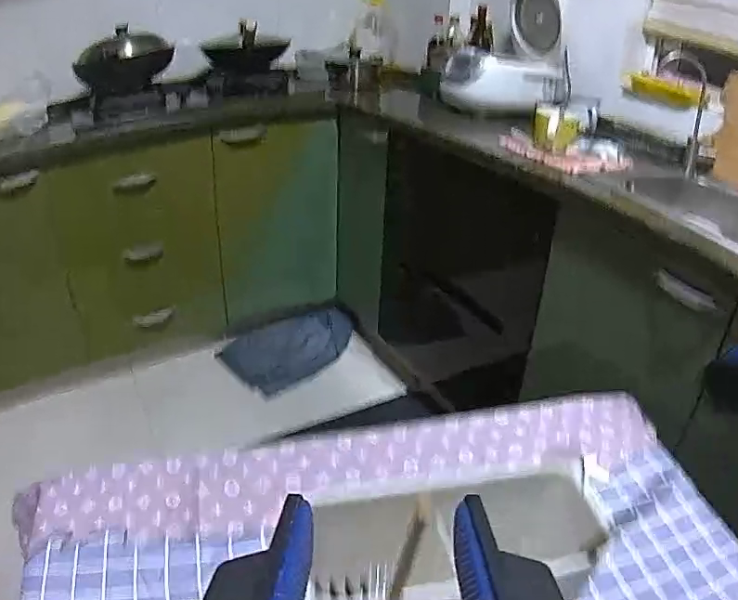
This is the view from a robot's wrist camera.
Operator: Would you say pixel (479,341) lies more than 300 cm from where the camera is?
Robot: No
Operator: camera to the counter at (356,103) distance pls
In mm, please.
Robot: 1633 mm
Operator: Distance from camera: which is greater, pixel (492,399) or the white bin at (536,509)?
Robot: Pixel (492,399)
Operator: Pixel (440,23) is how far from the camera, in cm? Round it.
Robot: 182 cm
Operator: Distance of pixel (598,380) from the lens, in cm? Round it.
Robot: 104 cm
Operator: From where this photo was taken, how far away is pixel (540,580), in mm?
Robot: 84 mm
